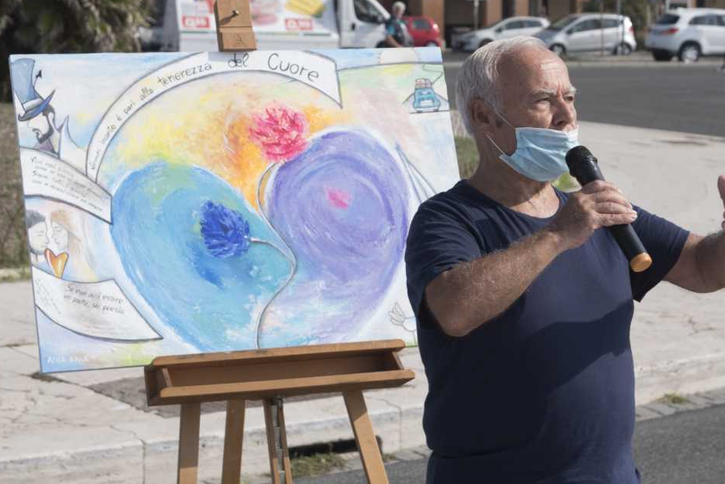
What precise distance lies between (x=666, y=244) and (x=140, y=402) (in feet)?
14.4

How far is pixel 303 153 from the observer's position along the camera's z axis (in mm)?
4643

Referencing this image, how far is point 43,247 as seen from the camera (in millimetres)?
4438

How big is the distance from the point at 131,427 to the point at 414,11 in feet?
194

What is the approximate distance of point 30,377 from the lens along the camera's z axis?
7.81 m

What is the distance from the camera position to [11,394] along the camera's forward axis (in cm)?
742

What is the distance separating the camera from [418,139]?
189 inches

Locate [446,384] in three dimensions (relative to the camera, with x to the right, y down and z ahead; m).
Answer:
(0.17, 0.29, 3.15)

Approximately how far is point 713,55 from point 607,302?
152 feet

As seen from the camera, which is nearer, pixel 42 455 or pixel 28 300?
pixel 42 455

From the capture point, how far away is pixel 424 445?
23.8ft

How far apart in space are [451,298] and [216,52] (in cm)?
191

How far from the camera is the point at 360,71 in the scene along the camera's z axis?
15.8 feet

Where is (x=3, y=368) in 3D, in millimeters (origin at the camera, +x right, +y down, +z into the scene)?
(-1873, 661, 7974)

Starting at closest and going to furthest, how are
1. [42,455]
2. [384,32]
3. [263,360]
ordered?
[263,360], [42,455], [384,32]

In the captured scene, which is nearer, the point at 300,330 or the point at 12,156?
the point at 300,330

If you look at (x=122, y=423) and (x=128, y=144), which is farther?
(x=122, y=423)

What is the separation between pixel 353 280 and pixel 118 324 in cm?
70

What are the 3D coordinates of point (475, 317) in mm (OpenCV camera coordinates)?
(216, 145, 2941)

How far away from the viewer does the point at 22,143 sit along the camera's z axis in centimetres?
442

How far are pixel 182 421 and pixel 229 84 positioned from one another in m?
1.15

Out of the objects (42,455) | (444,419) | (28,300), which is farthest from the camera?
(28,300)

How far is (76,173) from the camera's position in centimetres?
453
